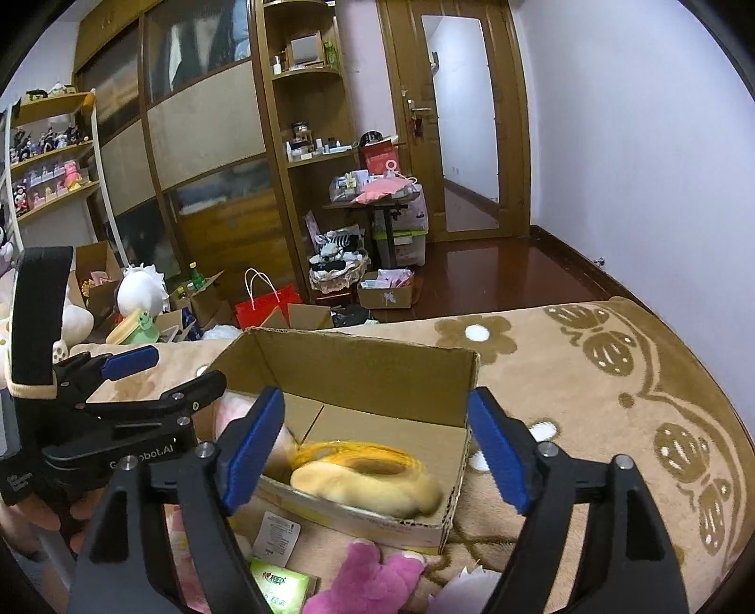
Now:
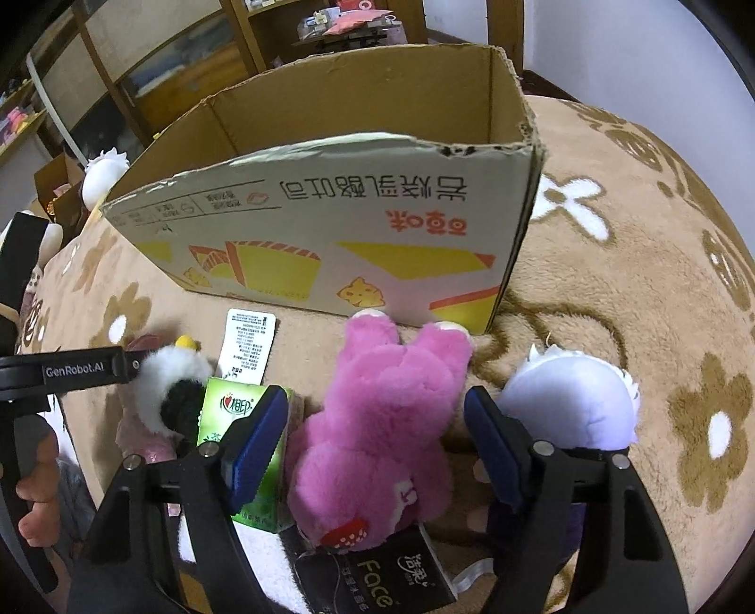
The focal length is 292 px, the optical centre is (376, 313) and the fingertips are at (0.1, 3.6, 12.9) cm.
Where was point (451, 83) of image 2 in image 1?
[441, 373]
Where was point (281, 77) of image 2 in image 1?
[312, 339]
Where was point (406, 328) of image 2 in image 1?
[386, 547]
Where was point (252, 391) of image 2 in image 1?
[284, 573]
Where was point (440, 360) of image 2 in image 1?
[400, 577]
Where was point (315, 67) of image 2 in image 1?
[341, 343]
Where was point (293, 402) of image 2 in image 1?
[309, 581]
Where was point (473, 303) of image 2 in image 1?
[425, 548]
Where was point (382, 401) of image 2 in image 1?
[363, 596]
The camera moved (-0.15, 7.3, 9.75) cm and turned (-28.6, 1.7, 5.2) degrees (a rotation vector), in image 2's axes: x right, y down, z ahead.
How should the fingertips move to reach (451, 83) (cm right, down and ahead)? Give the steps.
Same point in image 1: (441, 373)
Lens distortion: too large to triangulate
Estimated depth: about 13.9 cm
Right of the camera: about 4.8 cm
Down from the camera: about -14.8 cm
From the fingertips = (right, down, depth) - fingertips = (4.8, -14.8, 13.9) - (0.1, 3.6, 12.9) = (4.7, -18.4, 1.0) cm
If I closed now, would that point be between the fingertips? no
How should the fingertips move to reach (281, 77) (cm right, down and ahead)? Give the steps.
Same point in image 1: (312, 339)
Lens distortion: too large to triangulate
Estimated depth: about 15.5 cm
Right of the camera: about -7.1 cm
Down from the camera: about -17.6 cm
From the fingertips = (right, down, depth) - fingertips = (-7.1, -17.6, 15.5) - (0.1, 3.6, 12.9) = (-7.2, -21.2, 2.6) cm
If I closed now, would that point be between the fingertips? no
